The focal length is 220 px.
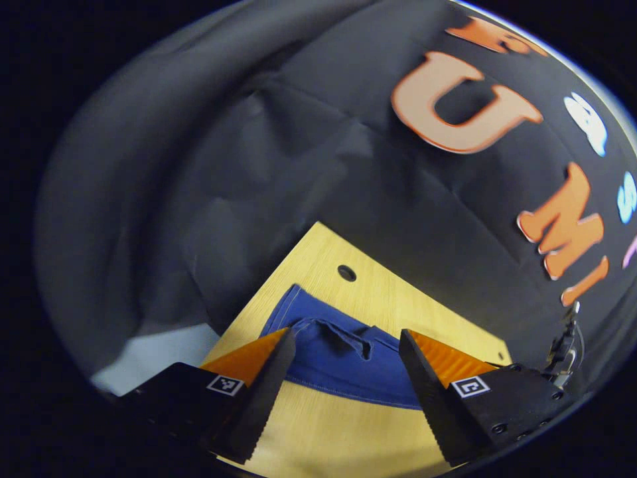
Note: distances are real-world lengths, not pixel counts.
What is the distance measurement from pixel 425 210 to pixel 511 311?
638 millimetres

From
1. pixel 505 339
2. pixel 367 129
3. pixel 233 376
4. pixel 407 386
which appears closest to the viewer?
pixel 233 376

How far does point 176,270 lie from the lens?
1.940 ft

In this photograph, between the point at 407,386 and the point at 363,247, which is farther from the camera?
the point at 363,247

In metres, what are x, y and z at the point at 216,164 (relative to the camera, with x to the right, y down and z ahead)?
(-0.283, -0.227, 0.499)

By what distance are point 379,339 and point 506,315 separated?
2.161ft

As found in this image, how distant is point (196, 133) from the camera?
421mm

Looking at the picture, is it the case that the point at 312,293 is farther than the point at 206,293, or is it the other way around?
the point at 206,293

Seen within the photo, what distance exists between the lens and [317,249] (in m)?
0.575

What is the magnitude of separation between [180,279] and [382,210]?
703mm

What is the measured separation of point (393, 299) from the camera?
549 millimetres

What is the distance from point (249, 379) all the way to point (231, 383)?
0.043ft

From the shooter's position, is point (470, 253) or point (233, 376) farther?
point (470, 253)

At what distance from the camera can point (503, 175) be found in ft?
1.155

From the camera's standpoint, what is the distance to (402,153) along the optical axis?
17.92 inches

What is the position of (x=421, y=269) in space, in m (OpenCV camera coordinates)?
(0.319, 0.108, 0.602)

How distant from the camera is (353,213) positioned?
1.929ft

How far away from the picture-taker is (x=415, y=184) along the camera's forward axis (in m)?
0.481

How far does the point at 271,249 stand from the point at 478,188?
0.635 m

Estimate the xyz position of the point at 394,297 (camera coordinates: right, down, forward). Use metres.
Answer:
(0.216, 0.192, 0.564)

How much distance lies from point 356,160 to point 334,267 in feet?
1.055

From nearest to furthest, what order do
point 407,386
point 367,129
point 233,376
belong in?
1. point 233,376
2. point 407,386
3. point 367,129

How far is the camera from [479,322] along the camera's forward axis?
2.032ft
